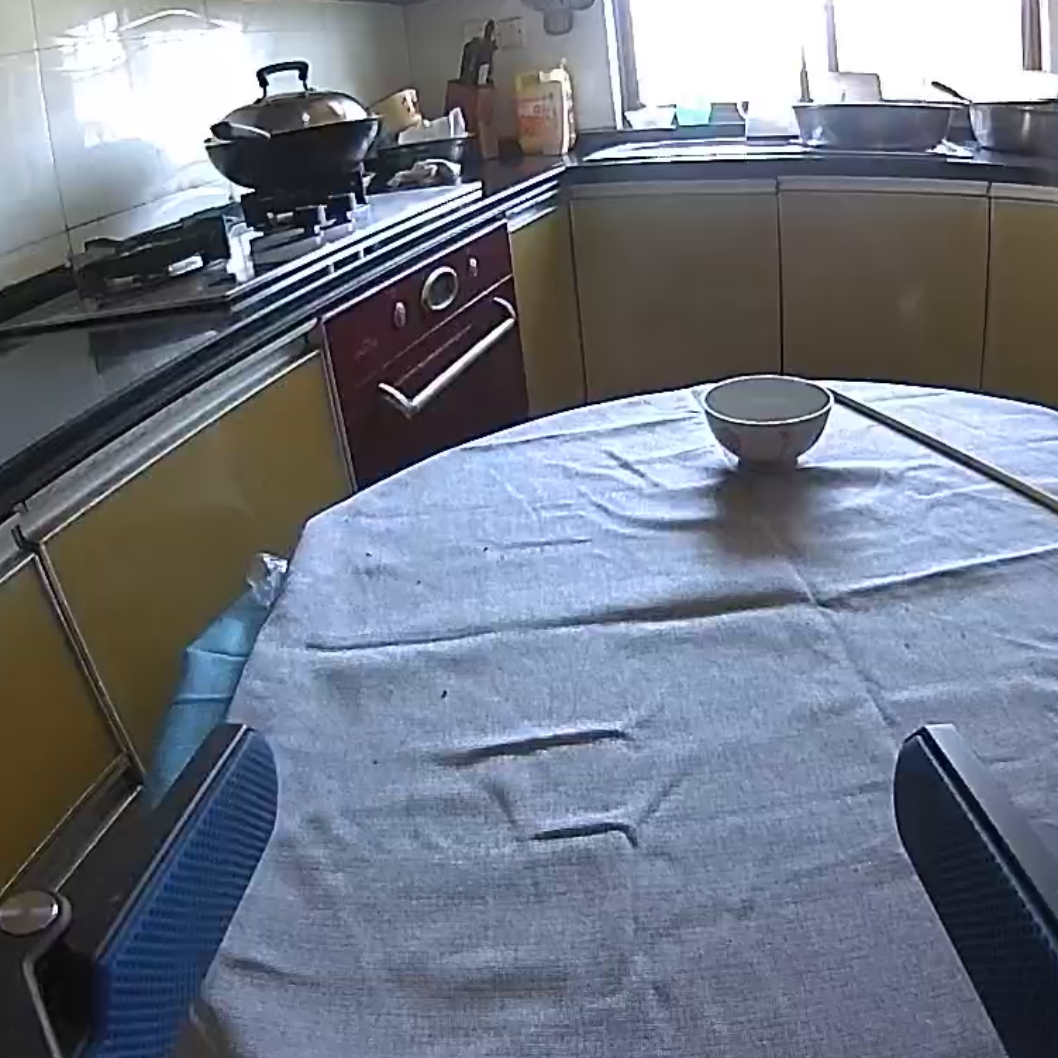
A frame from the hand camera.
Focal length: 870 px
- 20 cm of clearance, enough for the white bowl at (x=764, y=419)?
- Yes
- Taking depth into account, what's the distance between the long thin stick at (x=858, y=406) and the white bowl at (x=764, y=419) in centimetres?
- It's about 14.7 cm.
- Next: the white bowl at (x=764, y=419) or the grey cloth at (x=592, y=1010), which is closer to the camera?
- Closer: the grey cloth
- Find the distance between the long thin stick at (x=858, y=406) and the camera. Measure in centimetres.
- 84.2 cm from the camera.
